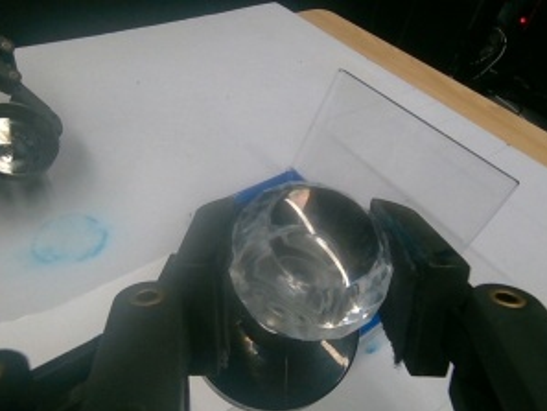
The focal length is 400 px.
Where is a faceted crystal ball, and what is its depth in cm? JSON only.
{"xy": [310, 264], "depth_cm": 8.5}
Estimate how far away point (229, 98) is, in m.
0.407
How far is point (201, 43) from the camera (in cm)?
48.2
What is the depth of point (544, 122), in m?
1.650
